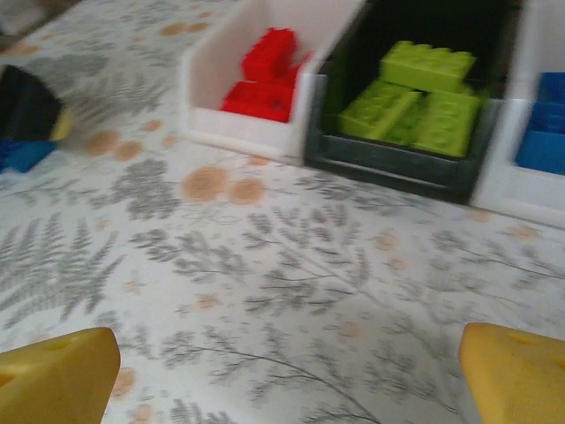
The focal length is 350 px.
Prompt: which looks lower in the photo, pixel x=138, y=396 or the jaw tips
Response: pixel x=138, y=396

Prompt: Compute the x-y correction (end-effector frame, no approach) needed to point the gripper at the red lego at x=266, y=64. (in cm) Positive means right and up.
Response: -1.7, 6.1

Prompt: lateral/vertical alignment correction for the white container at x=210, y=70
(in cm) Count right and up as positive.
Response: -6.6, 5.7

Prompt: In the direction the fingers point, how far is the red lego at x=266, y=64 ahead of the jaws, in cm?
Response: 27.7

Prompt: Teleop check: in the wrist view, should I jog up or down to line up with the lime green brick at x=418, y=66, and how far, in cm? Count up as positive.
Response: 6.1

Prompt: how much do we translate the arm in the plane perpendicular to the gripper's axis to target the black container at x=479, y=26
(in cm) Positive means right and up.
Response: 16.1, 9.1

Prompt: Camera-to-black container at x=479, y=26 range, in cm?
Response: 28.0

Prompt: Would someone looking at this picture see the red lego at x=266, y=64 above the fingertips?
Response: yes

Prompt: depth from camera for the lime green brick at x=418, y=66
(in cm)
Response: 27.6

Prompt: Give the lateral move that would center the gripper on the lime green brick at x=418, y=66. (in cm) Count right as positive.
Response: 10.9

